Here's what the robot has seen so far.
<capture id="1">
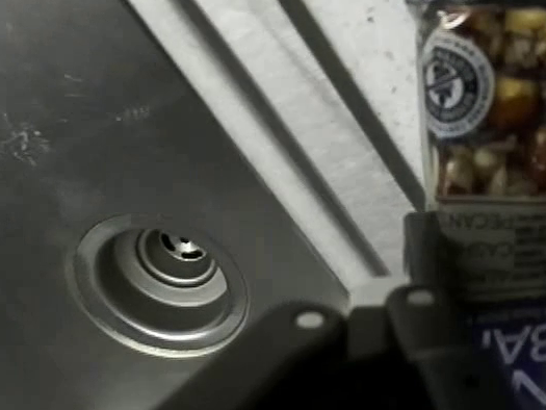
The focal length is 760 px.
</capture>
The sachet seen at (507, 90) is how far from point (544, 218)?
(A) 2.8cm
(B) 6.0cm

A

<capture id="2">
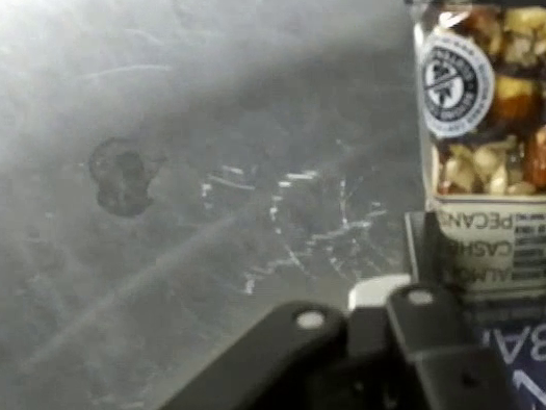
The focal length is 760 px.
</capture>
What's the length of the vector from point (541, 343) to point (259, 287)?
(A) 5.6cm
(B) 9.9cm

B

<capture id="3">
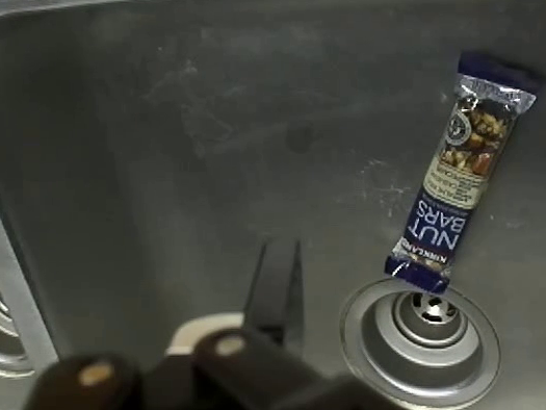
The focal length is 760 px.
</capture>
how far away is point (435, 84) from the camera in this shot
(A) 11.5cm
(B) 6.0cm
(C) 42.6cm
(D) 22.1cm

C

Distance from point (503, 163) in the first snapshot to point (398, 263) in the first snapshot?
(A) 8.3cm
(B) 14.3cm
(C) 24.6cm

B

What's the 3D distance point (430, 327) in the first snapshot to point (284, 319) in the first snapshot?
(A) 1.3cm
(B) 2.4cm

B

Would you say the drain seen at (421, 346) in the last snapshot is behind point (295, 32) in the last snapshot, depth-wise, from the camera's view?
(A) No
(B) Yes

B

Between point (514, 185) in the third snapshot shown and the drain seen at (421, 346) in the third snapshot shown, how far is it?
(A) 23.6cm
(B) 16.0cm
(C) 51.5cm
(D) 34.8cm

B

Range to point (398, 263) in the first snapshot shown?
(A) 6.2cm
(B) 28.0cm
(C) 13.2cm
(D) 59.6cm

B

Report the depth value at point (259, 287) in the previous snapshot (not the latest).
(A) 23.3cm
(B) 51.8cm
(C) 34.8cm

A

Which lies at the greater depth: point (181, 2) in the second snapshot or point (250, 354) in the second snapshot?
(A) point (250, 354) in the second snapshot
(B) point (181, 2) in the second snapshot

B

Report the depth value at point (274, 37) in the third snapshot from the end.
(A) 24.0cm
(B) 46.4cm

A

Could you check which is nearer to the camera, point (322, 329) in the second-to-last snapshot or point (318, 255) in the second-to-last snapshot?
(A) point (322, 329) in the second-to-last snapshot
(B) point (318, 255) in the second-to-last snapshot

A

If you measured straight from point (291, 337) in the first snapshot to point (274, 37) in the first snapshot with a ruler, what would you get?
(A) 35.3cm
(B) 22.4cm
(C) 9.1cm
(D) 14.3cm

D

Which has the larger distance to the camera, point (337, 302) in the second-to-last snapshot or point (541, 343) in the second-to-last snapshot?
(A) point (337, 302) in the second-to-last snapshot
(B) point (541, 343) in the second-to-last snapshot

A

